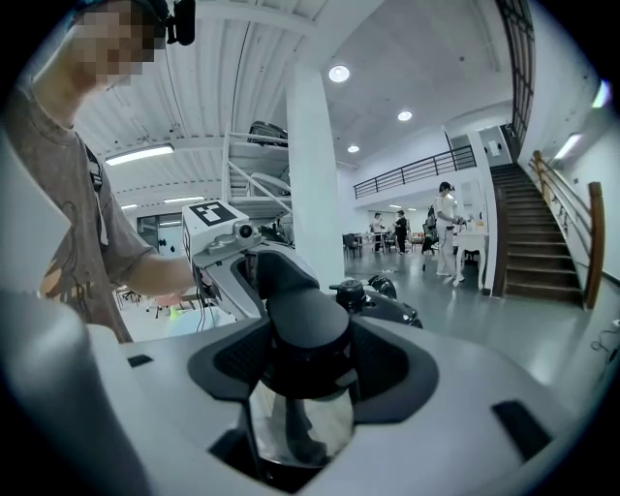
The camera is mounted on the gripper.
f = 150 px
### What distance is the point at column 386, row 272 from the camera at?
287.5 cm

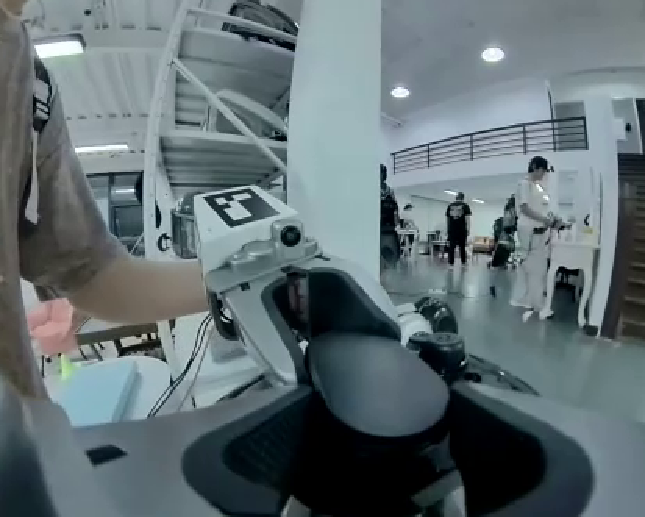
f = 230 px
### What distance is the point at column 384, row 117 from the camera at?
697.7 cm

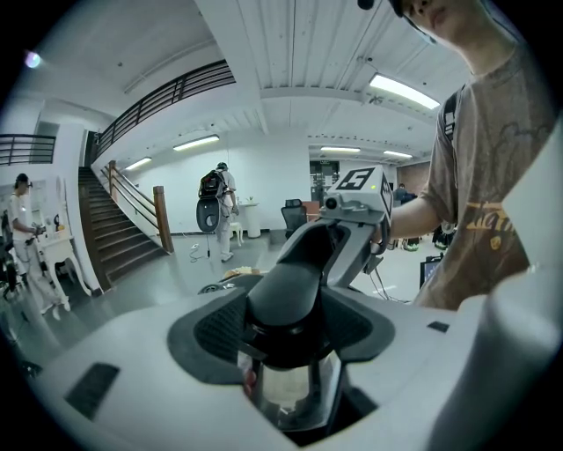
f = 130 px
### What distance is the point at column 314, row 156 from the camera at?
438.4 cm

